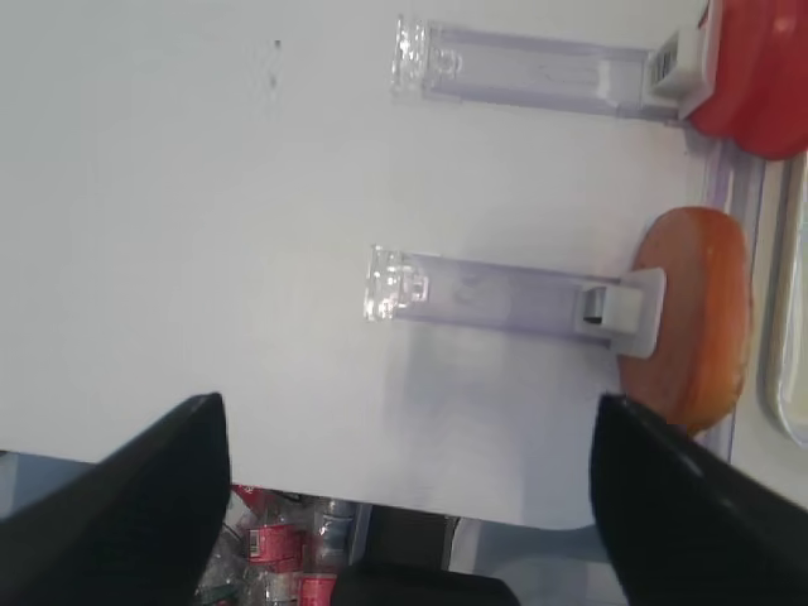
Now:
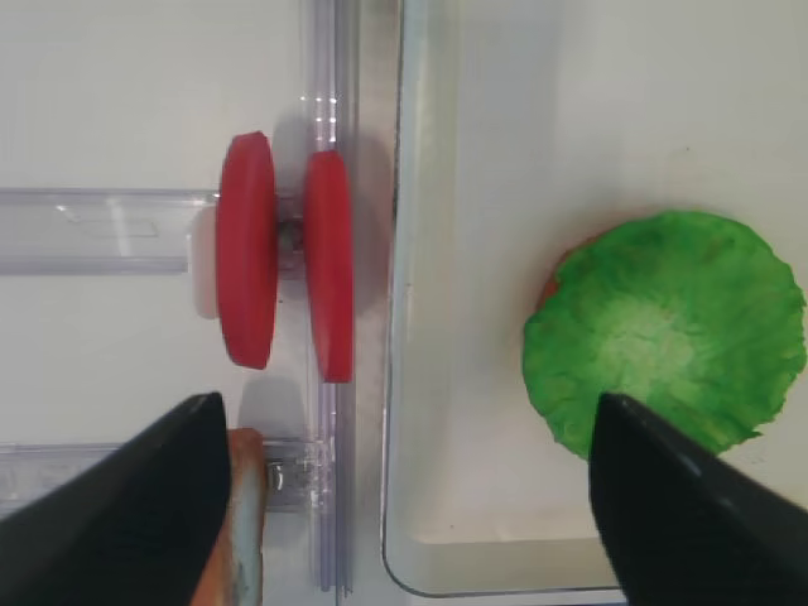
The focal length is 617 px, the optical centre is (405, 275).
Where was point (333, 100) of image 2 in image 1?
out of view
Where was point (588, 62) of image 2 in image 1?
out of view
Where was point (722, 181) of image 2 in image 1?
out of view
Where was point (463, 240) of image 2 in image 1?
out of view
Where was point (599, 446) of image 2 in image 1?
on the gripper
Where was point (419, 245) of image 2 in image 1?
out of view
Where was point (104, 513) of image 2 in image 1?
on the gripper
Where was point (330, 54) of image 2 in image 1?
out of view
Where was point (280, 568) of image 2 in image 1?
hidden
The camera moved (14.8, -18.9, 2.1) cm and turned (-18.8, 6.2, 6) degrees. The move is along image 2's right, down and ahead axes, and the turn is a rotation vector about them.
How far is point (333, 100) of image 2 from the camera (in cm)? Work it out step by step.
Same point in image 1: out of view, so can't triangulate
Depth by eye ≈ 24.3 cm
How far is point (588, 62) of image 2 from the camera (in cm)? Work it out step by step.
Same point in image 1: out of view, so can't triangulate
Depth by eye ≈ 24.4 cm
